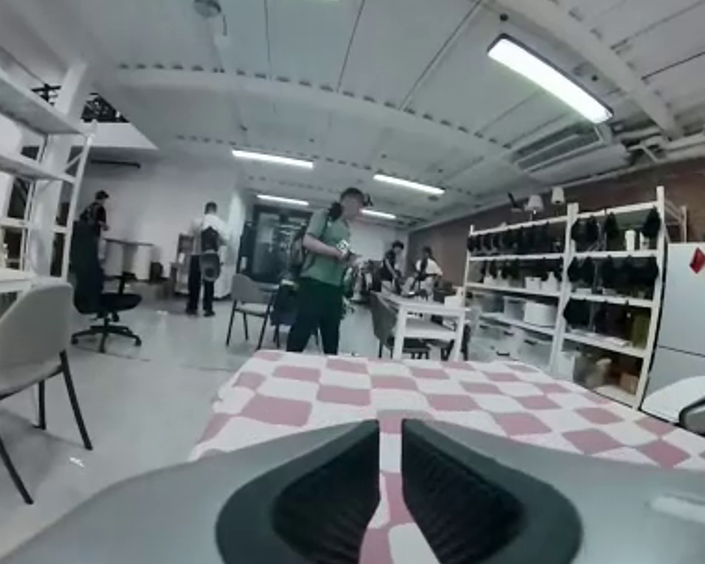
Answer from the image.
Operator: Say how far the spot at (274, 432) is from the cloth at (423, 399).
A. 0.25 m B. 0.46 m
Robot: A.
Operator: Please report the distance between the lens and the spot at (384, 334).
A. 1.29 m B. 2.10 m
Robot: B.
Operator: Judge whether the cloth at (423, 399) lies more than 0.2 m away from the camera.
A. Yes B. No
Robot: A.
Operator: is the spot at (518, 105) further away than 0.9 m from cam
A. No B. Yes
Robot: B.
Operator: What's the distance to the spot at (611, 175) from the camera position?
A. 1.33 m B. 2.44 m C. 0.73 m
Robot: B.
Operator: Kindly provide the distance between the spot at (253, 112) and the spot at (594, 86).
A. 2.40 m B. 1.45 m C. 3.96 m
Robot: C.
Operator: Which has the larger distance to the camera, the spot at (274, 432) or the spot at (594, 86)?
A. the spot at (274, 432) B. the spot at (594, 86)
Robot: B.
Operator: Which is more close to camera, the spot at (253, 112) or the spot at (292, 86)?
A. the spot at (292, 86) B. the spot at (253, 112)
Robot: A.
